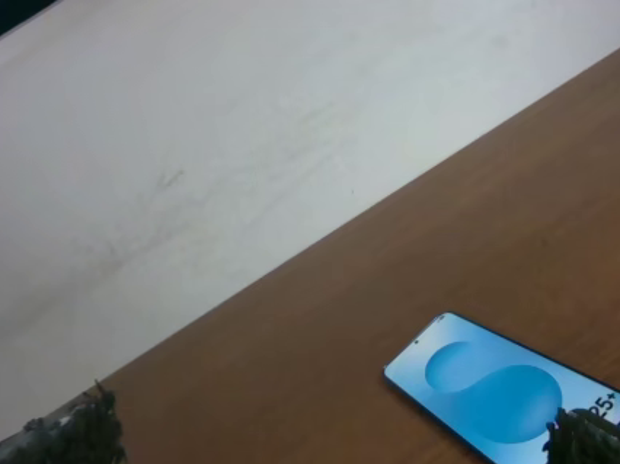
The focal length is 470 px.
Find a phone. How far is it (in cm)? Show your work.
Pixel: (483, 383)
Edge pixels: (469, 443), (541, 355)
Size in the image = √((541 - 469)² + (443 - 355)²) = 114 px
Real size ≈ 7.2 cm
Distance = focal length · real size / size in the image = 470 · 7.2 / 114 = 29.7 cm
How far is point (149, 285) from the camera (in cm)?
60.2
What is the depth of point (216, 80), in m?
0.537
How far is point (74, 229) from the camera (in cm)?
55.4
